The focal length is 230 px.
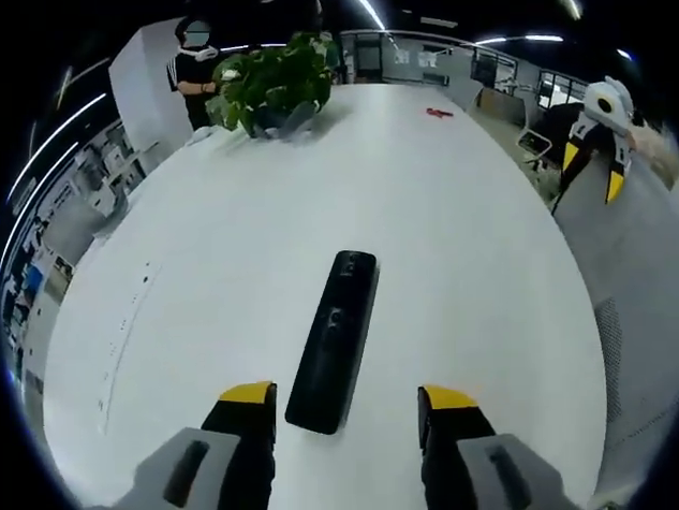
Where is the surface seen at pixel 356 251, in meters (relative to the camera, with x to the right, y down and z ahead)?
(0.015, -0.003, 0.202)

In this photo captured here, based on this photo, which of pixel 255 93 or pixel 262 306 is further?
pixel 255 93

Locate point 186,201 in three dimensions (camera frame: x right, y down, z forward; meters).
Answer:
(-0.296, -0.110, 0.356)

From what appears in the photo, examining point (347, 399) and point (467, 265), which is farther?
point (467, 265)

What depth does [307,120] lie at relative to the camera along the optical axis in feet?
1.396

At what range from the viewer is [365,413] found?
12.6 centimetres

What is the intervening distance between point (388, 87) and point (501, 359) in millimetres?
1332

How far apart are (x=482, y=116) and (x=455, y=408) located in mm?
4642

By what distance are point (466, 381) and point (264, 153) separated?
502mm

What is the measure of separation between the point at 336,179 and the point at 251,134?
314 mm

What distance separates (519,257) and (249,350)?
0.289 m

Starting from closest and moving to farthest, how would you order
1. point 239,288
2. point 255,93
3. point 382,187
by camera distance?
point 239,288 → point 382,187 → point 255,93

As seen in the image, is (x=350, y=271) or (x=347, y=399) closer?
(x=347, y=399)

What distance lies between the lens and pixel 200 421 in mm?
123

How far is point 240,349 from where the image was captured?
0.545 feet

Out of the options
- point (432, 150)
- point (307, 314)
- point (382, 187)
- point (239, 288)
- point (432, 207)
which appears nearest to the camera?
point (307, 314)

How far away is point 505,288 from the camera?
17.4 centimetres

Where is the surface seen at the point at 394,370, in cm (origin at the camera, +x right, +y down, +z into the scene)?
(3.9, 8.3, 14.4)

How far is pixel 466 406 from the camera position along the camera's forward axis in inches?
2.73

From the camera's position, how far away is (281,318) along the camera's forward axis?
182 millimetres

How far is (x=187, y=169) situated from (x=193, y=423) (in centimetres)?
61.0

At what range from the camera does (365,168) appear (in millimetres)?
330

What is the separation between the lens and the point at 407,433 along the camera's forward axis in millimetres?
112
